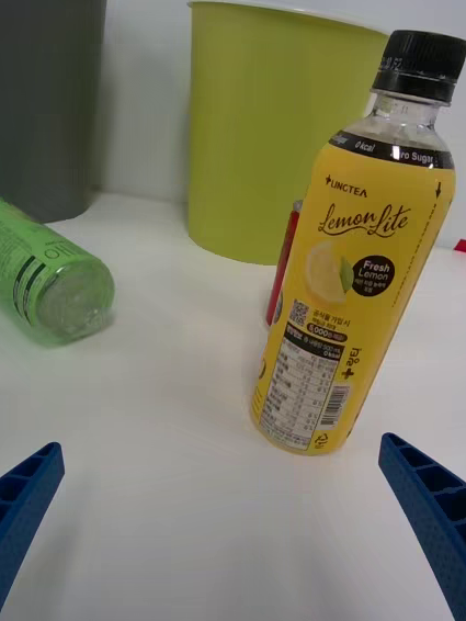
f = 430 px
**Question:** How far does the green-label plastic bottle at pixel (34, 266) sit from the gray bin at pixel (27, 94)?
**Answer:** roughly 23.0 cm

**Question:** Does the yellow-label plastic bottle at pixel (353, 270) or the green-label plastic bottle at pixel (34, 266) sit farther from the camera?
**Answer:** the green-label plastic bottle

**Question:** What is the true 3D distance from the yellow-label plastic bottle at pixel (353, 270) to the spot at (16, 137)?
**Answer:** roughly 38.0 cm

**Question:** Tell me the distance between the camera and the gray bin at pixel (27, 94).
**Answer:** roughly 40.3 cm

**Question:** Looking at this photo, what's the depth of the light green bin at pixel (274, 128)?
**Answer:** roughly 40.1 cm

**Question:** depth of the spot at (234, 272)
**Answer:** roughly 44.9 cm

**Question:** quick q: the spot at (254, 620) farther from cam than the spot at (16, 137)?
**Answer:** no

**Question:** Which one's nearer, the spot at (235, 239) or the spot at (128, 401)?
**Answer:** the spot at (128, 401)

